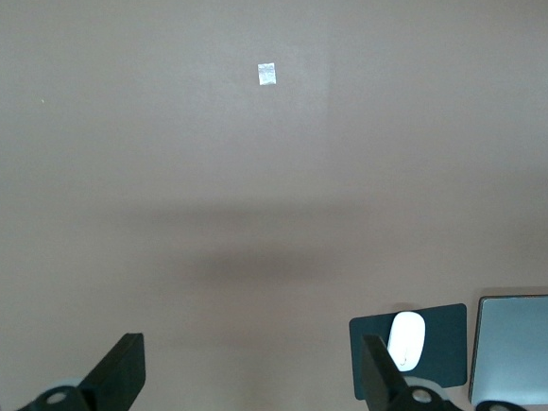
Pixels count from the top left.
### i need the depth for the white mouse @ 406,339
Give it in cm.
62.6

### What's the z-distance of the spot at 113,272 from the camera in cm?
59.0

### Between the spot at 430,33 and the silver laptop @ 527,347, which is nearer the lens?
spot at 430,33

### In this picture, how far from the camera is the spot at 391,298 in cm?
62.2

